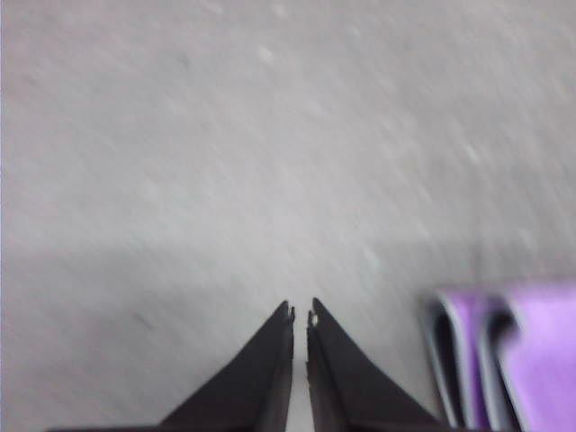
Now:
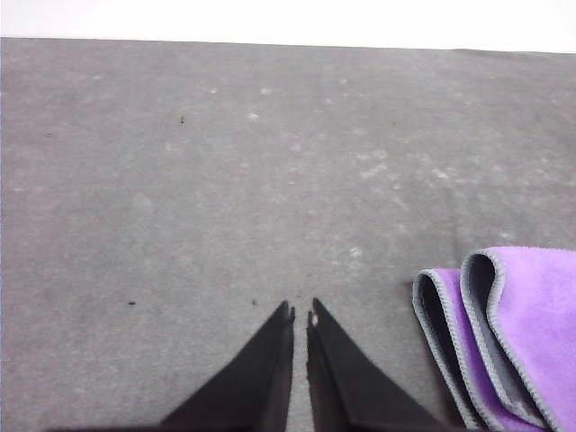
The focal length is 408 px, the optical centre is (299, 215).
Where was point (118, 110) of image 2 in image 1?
[108, 40]
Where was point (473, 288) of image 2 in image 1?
[491, 338]
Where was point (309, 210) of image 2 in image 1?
[326, 201]
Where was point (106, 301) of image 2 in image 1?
[119, 319]
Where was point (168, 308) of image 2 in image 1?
[182, 329]
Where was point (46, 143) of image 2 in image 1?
[31, 92]
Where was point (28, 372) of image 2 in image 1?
[50, 403]
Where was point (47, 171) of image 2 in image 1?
[37, 136]
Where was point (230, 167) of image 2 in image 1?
[241, 136]
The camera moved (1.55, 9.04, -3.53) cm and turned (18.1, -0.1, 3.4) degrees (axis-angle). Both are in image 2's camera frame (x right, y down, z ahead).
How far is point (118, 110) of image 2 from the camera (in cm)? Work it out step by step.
Match in image 1: (108, 40)
Lens distortion: small
Without the rotation = (108, 40) rotated by (-18.1, 0.1, -3.4) degrees = (117, 189)
Disparity in y = 189 − 110 = 79 px
Pixels from centre = 189 − 215 = -26 px
Depth = (focal length × move down − pixels from centre × move ahead) / disparity = (408 × 9.04 − (-26) × (-3.53)) / 79 = (3688.32 − 91.78) / 79 = 3596.54 / 79 = 45.5 cm
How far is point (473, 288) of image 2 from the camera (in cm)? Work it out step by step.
Match in image 1: (491, 338)
Lens distortion: small
Without the rotation = (491, 338) rotated by (-18.1, 0.1, -3.4) degrees = (535, 485)
Disparity in y = 485 − 288 = 197 px
Pixels from centre = 485 − 215 = 270 px
Depth = (focal length × move down − pixels from centre × move ahead) / disparity = (408 × 9.04 − 270 × (-3.53)) / 197 = (3688.32 − (-953.1)) / 197 = 4641.42 / 197 = 23.6 cm
